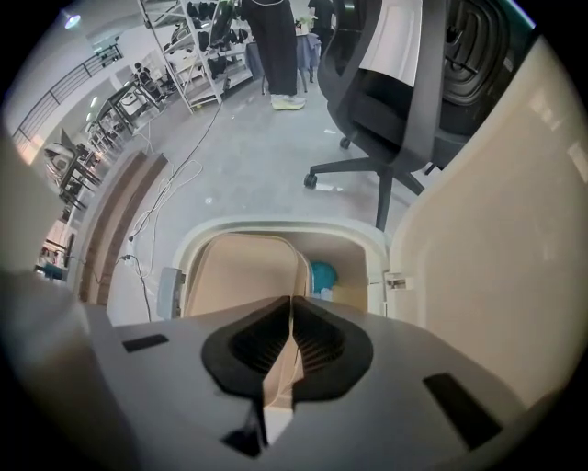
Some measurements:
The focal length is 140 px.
- Check whether the distance from the camera to the spot at pixel (x=207, y=115) exceeds 90 inches. Return JSON.
- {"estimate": false}
- Check whether the distance from the camera to the spot at pixel (x=262, y=229) exceeds 12 inches. Return JSON.
- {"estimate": false}
- Check whether the distance from the camera to the trash bin seen at (x=275, y=226) exceeds 2.5 inches. Return JSON.
- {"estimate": true}
- Check whether the distance from the camera to the tan container seen at (x=243, y=271) exceeds 2 inches. Return JSON.
- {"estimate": true}
- Check whether the distance from the camera to the spot at pixel (x=323, y=150) exceeds 20 inches. Return JSON.
- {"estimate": true}
- Check whether the distance from the camera to the spot at pixel (x=203, y=131) exceeds 80 inches. Return JSON.
- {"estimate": false}
- What's the distance from my viewpoint to the spot at pixel (x=344, y=186), in inches? Return JSON.
- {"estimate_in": 24.6}
